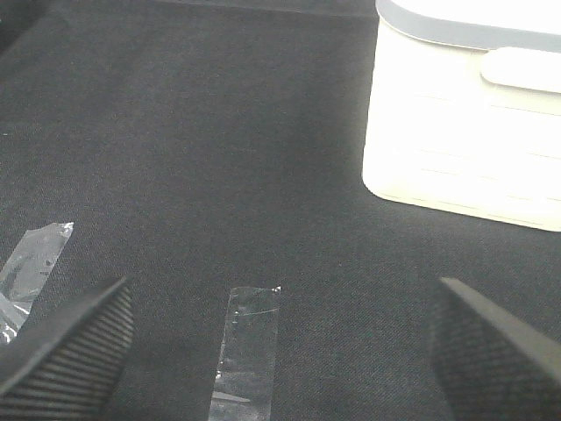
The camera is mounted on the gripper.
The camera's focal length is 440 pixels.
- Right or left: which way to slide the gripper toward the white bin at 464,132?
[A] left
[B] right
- B
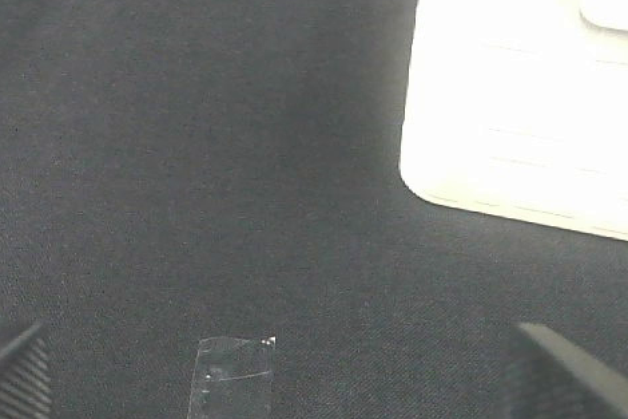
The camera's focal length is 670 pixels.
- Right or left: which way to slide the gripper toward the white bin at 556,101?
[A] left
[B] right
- B
